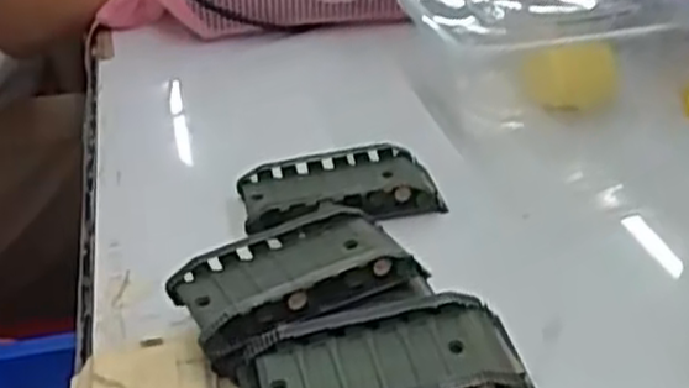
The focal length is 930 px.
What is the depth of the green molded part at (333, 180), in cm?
46.4
